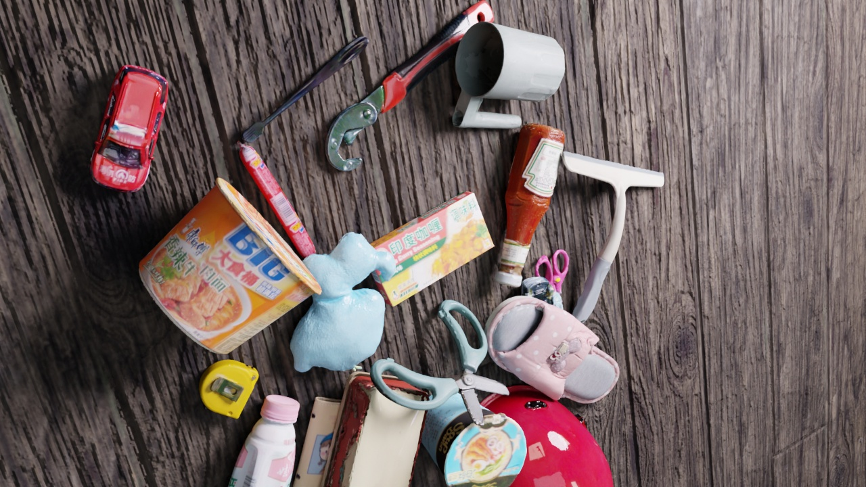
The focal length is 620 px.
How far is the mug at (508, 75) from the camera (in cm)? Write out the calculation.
Edges: (455, 71), (565, 71)
Actual size across the view ≈ 13.1 cm
Apparent size = 565 - 455 = 110 px
Distance = focal length * actual size / apparent size = 620 * 13.1 / 110 = 73.8 cm
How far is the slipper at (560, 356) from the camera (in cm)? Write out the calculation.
Edges: (491, 313), (612, 389)
Actual size across the view ≈ 19.5 cm
Apparent size = sqrt((612 - 491)^2 + (389 - 313)^2) = 143 px
Distance = focal length * actual size / apparent size = 620 * 19.5 / 143 = 84.5 cm
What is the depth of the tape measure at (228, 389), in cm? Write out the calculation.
Edges: (237, 360), (213, 412)
Actual size across the view ≈ 6.2 cm
Apparent size = sqrt((237 - 213)^2 + (412 - 360)^2) = 57 px
Distance = focal length * actual size / apparent size = 620 * 6.2 / 57 = 67.4 cm
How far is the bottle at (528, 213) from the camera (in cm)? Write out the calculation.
Edges: (546, 125), (506, 285)
Actual size across the view ≈ 21.1 cm
Apparent size = sqrt((546 - 506)^2 + (285 - 125)^2) = 165 px
Distance = focal length * actual size / apparent size = 620 * 21.1 / 165 = 79.3 cm
